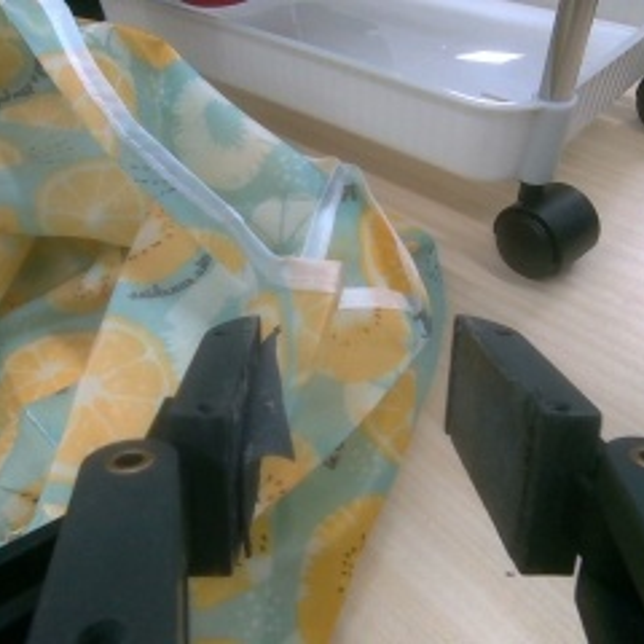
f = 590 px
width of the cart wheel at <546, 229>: 39 millimeters.
